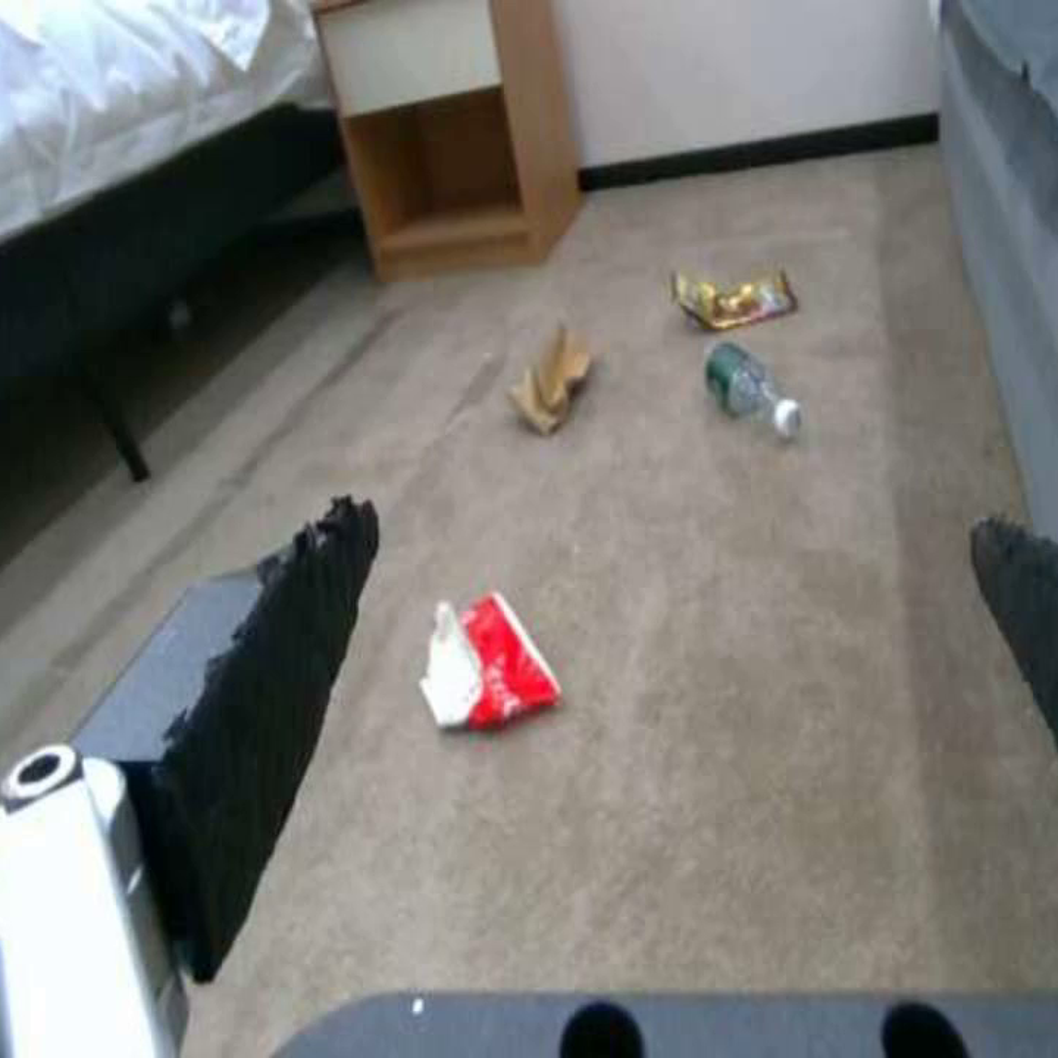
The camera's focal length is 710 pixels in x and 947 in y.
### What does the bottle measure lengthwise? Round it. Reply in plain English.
Roughly 15 centimeters.

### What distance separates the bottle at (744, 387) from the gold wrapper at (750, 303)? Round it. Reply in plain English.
The distance is about 28 centimeters.

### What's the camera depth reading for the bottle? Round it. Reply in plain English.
Looks like 92 centimeters.

